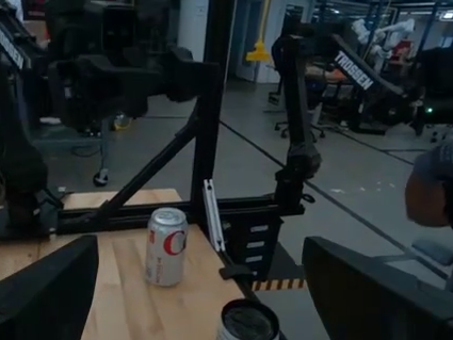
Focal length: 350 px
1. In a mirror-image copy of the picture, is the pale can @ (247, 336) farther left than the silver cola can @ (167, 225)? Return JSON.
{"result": "yes"}
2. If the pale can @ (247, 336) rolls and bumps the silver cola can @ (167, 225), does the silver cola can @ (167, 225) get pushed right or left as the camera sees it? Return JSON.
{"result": "left"}
